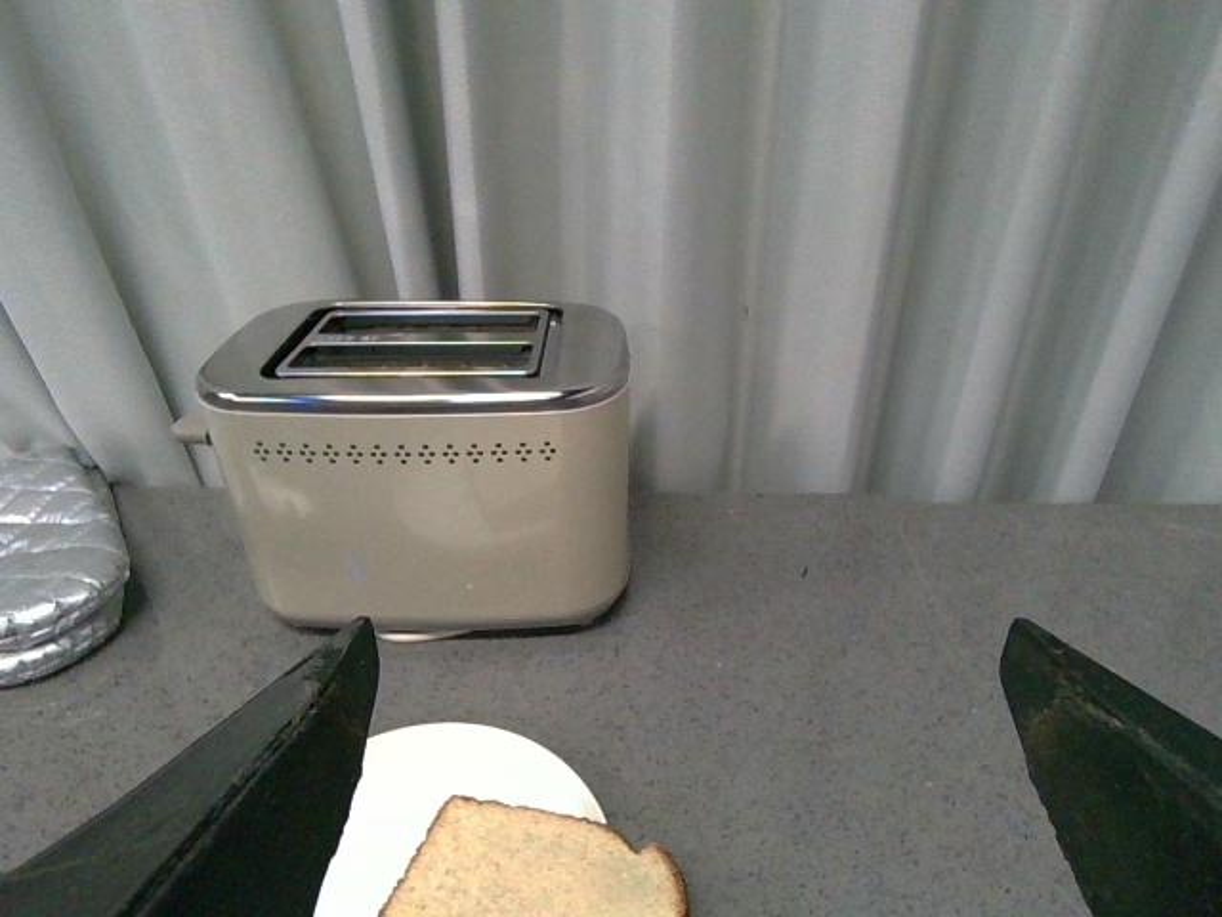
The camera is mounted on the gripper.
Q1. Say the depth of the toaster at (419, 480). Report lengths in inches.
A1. Its depth is about 16.9 inches.

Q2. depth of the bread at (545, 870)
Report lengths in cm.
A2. Estimated at 34.0 centimeters.

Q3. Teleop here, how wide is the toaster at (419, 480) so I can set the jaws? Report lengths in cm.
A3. 23.6 centimeters or so.

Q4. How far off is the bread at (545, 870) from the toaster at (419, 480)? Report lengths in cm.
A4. approx 21.0 centimeters

